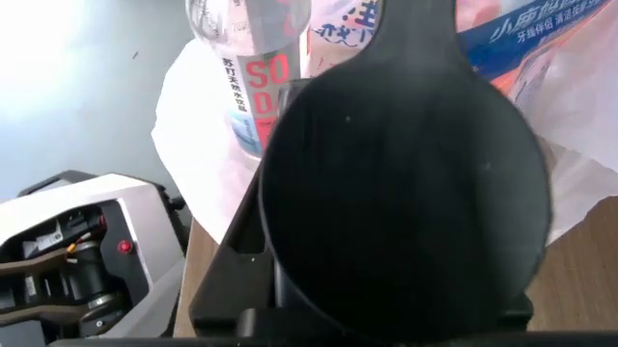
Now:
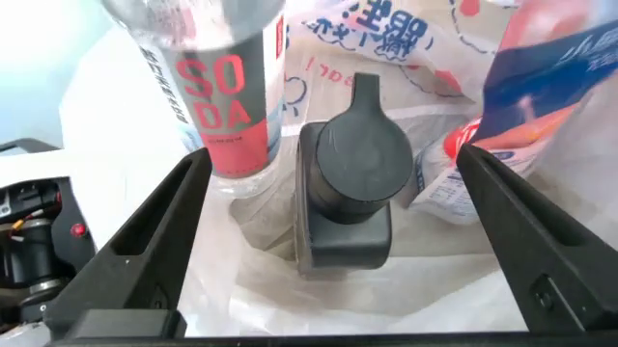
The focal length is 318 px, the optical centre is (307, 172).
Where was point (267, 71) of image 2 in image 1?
[301, 63]
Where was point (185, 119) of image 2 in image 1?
[245, 108]
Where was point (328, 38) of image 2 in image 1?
[333, 39]
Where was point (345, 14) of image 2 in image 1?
[344, 17]
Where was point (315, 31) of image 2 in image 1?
[322, 35]
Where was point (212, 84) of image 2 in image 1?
[268, 76]
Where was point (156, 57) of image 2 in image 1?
[233, 62]
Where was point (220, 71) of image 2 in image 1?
[274, 66]
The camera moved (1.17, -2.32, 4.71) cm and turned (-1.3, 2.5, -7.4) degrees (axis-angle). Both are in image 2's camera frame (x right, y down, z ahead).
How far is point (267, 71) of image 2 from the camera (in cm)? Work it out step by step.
Match in image 1: (301, 63)
Lens distortion: small
Without the rotation = (301, 63) rotated by (1.3, -2.5, 7.4) degrees = (302, 54)
Shift in x = 302 − 267 = 35 px
Pixels from centre = 302 − 307 = -5 px
Depth = (focal length × move right − pixels from centre × move ahead) ÷ shift = (318 × 1.17 − (-5) × 4.71) ÷ 35 = (372.06 − (-23.55)) ÷ 35 = 395.61 ÷ 35 = 11.3 cm
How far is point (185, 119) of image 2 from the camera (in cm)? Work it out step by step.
Match in image 1: (245, 108)
Lens distortion: small
Without the rotation = (245, 108) rotated by (1.3, -2.5, 7.4) degrees = (240, 91)
Shift in x = 240 − 185 = 55 px
Pixels from centre = 240 − 307 = -67 px
Depth = (focal length × move right − pixels from centre × move ahead) ÷ shift = (318 × 1.17 − (-67) × 4.71) ÷ 55 = (372.06 − (-315.57)) ÷ 55 = 687.63 ÷ 55 = 12.5 cm
